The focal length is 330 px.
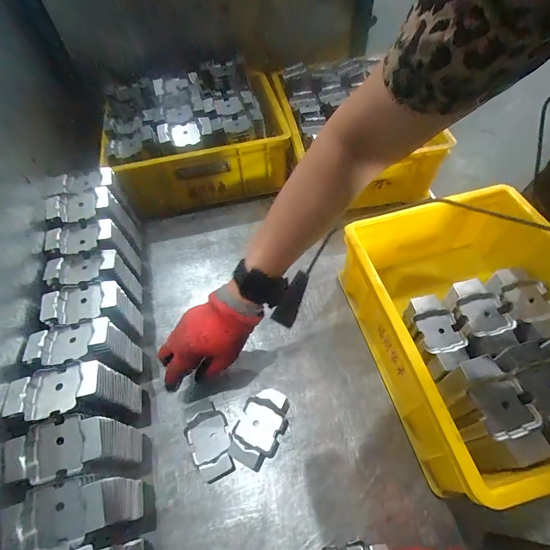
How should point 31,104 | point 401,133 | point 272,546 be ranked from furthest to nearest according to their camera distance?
point 31,104
point 272,546
point 401,133

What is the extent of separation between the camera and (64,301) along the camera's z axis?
42.1cm

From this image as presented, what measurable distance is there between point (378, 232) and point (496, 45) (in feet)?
0.93

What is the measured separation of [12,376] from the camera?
1.151ft

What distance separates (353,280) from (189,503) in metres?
0.35

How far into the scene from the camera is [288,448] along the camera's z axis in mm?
421

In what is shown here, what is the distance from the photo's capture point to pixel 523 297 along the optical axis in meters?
0.45

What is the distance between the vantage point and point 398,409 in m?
0.43

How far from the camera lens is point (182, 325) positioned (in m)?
0.40

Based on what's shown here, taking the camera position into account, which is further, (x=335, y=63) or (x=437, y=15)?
(x=335, y=63)

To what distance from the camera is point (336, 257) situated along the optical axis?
0.58 meters

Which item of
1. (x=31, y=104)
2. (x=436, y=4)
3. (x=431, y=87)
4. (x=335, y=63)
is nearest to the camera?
(x=436, y=4)

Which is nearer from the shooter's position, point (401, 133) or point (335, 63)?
point (401, 133)

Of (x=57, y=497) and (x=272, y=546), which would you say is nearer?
(x=57, y=497)

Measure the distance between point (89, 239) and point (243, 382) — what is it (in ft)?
0.99

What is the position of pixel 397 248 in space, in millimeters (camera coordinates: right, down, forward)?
(191, -42, 511)

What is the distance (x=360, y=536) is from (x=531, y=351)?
0.950 ft

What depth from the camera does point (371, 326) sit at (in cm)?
46.3

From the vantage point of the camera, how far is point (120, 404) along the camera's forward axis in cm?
38.4

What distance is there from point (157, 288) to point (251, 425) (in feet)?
0.91

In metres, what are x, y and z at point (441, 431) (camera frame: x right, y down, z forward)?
(0.164, 0.154, 0.327)

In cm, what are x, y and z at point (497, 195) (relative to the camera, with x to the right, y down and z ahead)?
(32.0, -11.5, 47.1)

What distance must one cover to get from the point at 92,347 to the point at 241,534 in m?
0.27
